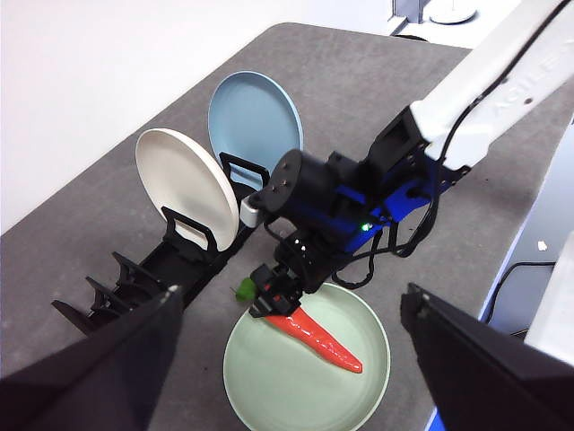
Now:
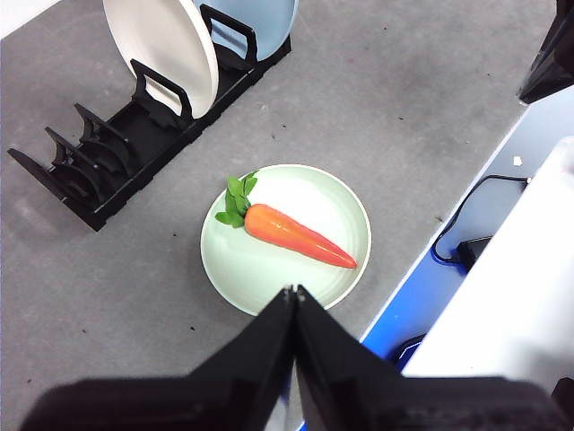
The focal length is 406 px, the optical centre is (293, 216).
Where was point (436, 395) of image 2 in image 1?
on the gripper
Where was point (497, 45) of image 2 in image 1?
[489, 152]
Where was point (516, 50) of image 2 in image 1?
[508, 155]
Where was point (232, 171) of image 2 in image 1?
hidden
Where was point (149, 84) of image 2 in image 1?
[178, 225]
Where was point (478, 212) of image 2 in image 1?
[514, 303]
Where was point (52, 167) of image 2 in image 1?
[91, 312]
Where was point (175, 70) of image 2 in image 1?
[200, 211]
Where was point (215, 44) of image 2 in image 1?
[234, 183]
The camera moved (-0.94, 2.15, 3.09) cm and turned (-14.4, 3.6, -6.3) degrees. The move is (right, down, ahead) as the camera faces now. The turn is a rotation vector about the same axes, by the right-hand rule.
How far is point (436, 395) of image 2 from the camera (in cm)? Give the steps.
Match in image 1: it moves with the camera, so can't triangulate
Depth by eye ≈ 5.4 cm
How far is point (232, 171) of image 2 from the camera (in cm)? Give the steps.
Match in image 1: hidden, so can't triangulate
Depth by eye ≈ 55.7 cm
